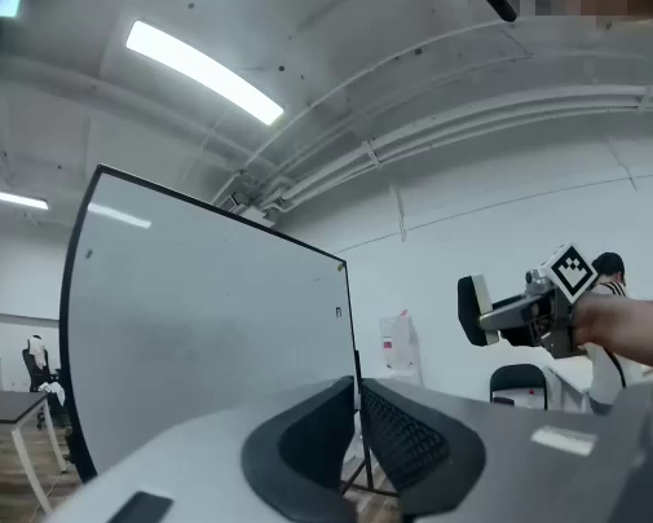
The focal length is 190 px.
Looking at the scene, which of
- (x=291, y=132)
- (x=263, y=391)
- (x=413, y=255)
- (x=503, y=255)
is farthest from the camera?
(x=291, y=132)

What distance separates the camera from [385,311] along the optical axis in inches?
72.23

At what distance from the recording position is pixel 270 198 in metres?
2.554

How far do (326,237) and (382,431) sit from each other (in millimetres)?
2522

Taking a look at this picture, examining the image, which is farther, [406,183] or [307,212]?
[307,212]

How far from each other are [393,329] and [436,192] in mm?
1439

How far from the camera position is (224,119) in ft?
6.521

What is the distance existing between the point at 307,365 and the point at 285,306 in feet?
0.904

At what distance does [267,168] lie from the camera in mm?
2648

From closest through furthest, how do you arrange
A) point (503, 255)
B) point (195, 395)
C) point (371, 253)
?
point (195, 395)
point (503, 255)
point (371, 253)

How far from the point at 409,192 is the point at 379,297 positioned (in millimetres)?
1186

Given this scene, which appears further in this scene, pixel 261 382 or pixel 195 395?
pixel 261 382

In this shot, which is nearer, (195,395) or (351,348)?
(195,395)

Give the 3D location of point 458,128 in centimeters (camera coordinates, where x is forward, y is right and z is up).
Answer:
(131.6, 109.4, 119.5)

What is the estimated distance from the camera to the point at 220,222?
1.999 ft

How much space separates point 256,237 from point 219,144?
2.316 meters

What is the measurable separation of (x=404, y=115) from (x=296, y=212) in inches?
79.27

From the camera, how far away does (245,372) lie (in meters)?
0.534

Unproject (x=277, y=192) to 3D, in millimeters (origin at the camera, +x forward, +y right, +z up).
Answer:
(2426, -625, 875)

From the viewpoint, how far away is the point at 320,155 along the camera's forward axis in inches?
95.19

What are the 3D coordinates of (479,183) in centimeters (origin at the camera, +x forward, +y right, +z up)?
(150.8, 143.9, 80.3)

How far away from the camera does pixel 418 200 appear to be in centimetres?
188.4

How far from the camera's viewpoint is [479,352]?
122.2 cm
